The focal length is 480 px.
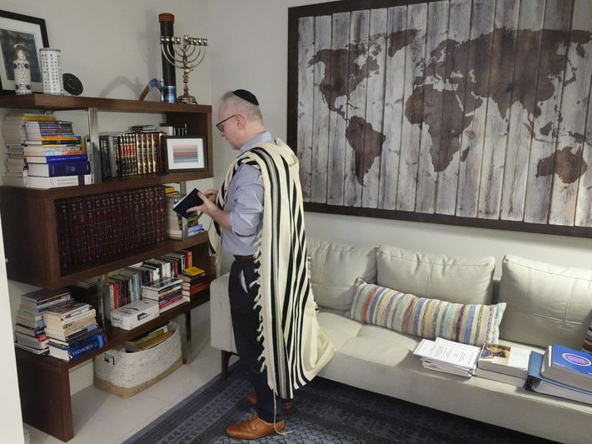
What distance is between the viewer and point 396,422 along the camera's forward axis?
2430mm

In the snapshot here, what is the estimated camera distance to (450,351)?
2.27m

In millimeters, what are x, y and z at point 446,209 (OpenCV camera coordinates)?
(889, -74, 2830)

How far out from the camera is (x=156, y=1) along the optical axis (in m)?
3.06

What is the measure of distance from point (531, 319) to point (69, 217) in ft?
7.63

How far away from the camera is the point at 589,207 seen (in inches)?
97.8

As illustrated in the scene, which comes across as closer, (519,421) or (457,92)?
(519,421)

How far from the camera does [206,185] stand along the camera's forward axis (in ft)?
12.0

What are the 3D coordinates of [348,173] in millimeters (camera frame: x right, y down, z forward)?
(339, -312, 3099)

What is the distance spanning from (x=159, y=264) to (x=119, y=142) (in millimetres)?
765

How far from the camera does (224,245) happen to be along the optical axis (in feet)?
7.65

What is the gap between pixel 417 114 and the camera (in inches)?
111

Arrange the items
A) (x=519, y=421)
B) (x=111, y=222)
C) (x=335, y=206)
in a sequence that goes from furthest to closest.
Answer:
1. (x=335, y=206)
2. (x=111, y=222)
3. (x=519, y=421)

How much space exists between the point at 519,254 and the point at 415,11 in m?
1.51

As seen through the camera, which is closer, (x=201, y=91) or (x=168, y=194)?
(x=168, y=194)

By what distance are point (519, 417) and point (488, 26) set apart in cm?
196

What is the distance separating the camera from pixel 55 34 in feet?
8.09

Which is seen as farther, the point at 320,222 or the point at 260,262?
the point at 320,222

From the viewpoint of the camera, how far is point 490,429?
7.76ft

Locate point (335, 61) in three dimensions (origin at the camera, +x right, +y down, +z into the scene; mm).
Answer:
(247, -1015, 3027)

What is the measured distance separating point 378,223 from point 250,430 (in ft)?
4.82

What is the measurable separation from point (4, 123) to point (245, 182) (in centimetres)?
120

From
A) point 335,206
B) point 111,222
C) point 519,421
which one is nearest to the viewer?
point 519,421
